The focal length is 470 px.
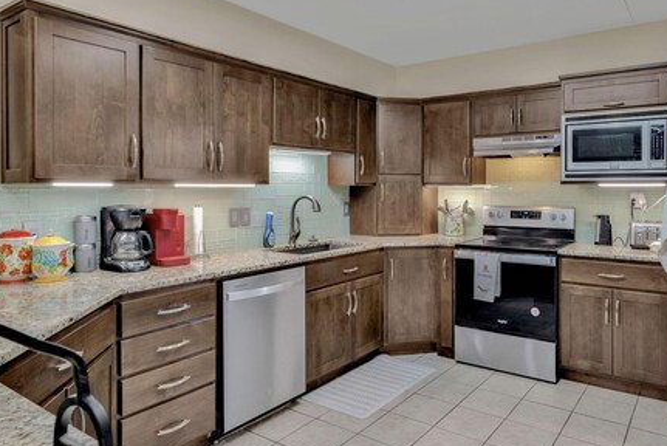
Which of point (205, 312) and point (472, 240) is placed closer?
point (205, 312)

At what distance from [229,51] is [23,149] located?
135cm

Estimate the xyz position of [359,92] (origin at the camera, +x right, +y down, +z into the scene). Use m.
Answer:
(0.24, -1.15, 4.02)

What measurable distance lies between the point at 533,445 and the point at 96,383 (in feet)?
7.04

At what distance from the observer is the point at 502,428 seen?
2.68 metres

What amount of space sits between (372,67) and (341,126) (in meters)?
0.90

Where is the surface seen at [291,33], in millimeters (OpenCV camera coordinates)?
(-308, -1459, 3553)

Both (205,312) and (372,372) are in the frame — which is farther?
(372,372)

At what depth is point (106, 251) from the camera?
108 inches

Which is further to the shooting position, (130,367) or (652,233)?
(652,233)

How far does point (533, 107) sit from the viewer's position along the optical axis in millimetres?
3526

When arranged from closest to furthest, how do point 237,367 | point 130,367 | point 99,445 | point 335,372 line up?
point 99,445 → point 130,367 → point 237,367 → point 335,372

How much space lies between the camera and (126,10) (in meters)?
2.63

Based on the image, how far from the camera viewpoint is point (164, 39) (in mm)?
2671

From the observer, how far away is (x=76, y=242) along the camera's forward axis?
8.78ft

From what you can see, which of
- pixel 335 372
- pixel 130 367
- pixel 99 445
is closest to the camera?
pixel 99 445

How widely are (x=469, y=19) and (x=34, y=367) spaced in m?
3.14

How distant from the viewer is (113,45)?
2.50 metres

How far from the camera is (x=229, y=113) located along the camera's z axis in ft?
9.91

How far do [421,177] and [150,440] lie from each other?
9.12ft

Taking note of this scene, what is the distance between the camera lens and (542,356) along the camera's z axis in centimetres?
325

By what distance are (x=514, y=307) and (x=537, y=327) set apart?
8.2 inches

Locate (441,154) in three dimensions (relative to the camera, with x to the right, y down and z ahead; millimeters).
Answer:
(973, -616, 4037)
